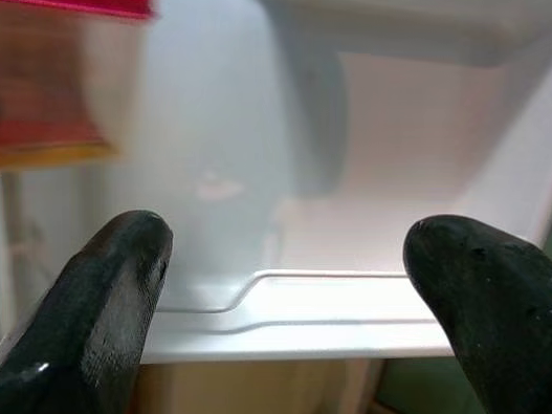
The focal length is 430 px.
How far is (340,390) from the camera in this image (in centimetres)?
91.8

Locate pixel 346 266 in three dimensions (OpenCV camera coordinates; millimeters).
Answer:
(45, 39, 278)

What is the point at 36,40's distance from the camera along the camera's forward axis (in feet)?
0.440

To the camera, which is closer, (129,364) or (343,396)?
(129,364)

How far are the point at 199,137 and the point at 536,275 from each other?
0.202m

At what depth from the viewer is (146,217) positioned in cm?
9.0

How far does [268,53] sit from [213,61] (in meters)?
0.031

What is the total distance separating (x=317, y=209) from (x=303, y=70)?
0.084 meters

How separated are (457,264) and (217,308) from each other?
187mm

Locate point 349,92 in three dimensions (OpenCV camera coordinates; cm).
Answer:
(4.2, -6.5, 24.4)

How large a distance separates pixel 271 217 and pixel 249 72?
8.8cm

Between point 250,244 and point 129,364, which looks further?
point 250,244

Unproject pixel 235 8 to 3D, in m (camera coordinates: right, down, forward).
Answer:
(-0.022, -0.105, 0.222)

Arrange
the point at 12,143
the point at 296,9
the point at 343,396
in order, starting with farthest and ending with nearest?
the point at 343,396 → the point at 296,9 → the point at 12,143

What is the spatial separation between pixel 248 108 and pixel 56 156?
0.113 meters

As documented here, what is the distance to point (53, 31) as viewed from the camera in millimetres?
137

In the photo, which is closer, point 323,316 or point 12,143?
point 12,143

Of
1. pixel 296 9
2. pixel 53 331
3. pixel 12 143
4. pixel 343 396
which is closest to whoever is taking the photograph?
pixel 53 331

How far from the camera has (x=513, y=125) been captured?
0.829 feet

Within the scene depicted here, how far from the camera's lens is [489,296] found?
75 mm

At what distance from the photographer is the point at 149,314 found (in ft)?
0.286

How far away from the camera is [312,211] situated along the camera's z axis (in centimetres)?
26.7

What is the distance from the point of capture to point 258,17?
22.5 cm
